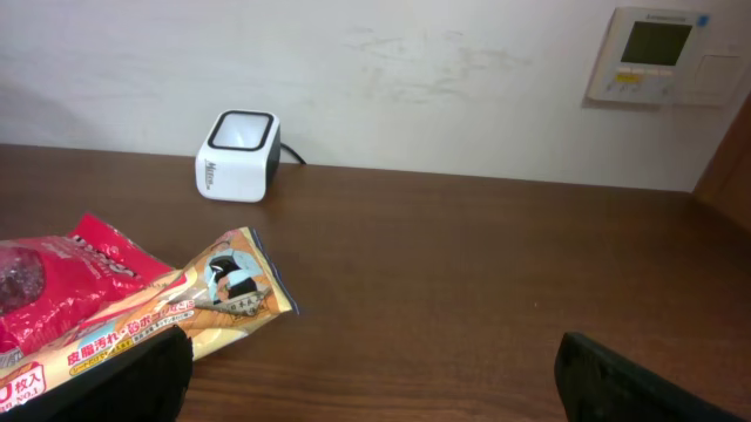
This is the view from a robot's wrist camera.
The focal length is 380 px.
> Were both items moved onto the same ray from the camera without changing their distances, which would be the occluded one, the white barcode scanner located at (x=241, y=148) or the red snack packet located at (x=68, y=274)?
the white barcode scanner
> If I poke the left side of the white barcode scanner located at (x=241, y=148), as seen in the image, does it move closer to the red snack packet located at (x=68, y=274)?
no
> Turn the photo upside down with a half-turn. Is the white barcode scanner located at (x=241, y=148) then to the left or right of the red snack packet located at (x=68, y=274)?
left
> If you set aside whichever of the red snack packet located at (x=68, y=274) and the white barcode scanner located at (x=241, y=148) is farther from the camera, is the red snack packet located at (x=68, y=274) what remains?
yes
